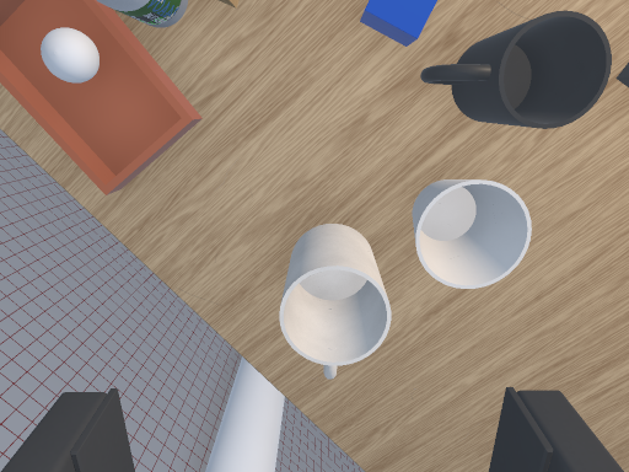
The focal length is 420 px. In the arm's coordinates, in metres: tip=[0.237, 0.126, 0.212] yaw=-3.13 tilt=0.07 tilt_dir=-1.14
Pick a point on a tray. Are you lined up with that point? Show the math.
Tray: at (100, 105)
Where the gripper would land: (321, 176)
Error right in the picture: about -0.189 m
Error up in the picture: about 0.060 m
Picture right, in the arm's axes = (cos(yaw), sin(yaw)) = (cos(-3.13), sin(-3.13)) = (-1.000, -0.012)
Picture up, in the arm's axes = (-sin(yaw), cos(yaw)) = (0.012, -1.000)
Move = error right * picture right + error up * picture up = -0.189 * (-1.000, -0.012) + 0.060 * (0.012, -1.000) = (0.190, -0.058) m
New position = tip + move = (0.237, 0.126) + (0.190, -0.058) = (0.427, 0.068) m
Distance to move = sqrt(0.190^2 + (-0.058)^2) = 0.199 m
Lined up (within 0.02 m)? 0.199 >= 0.02, so no
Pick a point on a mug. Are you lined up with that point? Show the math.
Mug: at (334, 299)
Where the gripper would land: (321, 176)
Error right in the picture: about 0.015 m
Error up in the picture: about -0.120 m
Picture right, in the arm's axes = (cos(yaw), sin(yaw)) = (cos(-3.13), sin(-3.13)) = (-1.000, -0.012)
Picture up, in the arm's axes = (-sin(yaw), cos(yaw)) = (0.012, -1.000)
Move = error right * picture right + error up * picture up = 0.015 * (-1.000, -0.012) + (-0.120) * (0.012, -1.000) = (-0.016, 0.120) m
New position = tip + move = (0.237, 0.126) + (-0.016, 0.120) = (0.221, 0.246) m
Distance to move = sqrt((-0.016)^2 + 0.120^2) = 0.121 m
Lined up (within 0.02 m)? 0.121 >= 0.02, so no
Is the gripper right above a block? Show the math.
Block: at (398, 17)
Where the gripper would land: (321, 176)
Error right in the picture: about 0.054 m
Error up in the picture: about 0.120 m
Picture right, in the arm's axes = (cos(yaw), sin(yaw)) = (cos(-3.13), sin(-3.13)) = (-1.000, -0.012)
Picture up, in the arm's axes = (-sin(yaw), cos(yaw)) = (0.012, -1.000)
Move = error right * picture right + error up * picture up = 0.054 * (-1.000, -0.012) + 0.120 * (0.012, -1.000) = (-0.053, -0.121) m
New position = tip + move = (0.237, 0.126) + (-0.053, -0.121) = (0.184, 0.005) m
Distance to move = sqrt((-0.053)^2 + (-0.121)^2) = 0.132 m
Lined up (within 0.02 m)? 0.132 >= 0.02, so no
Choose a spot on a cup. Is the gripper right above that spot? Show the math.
Cup: at (471, 231)
Where the gripper would land: (321, 176)
Error right in the picture: about 0.136 m
Error up in the picture: about -0.049 m
Picture right, in the arm's axes = (cos(yaw), sin(yaw)) = (cos(-3.13), sin(-3.13)) = (-1.000, -0.012)
Picture up, in the arm's axes = (-sin(yaw), cos(yaw)) = (0.012, -1.000)
Move = error right * picture right + error up * picture up = 0.136 * (-1.000, -0.012) + (-0.049) * (0.012, -1.000) = (-0.137, 0.047) m
New position = tip + move = (0.237, 0.126) + (-0.137, 0.047) = (0.100, 0.173) m
Distance to move = sqrt((-0.137)^2 + 0.047^2) = 0.145 m
Lined up (within 0.02 m)? 0.145 >= 0.02, so no
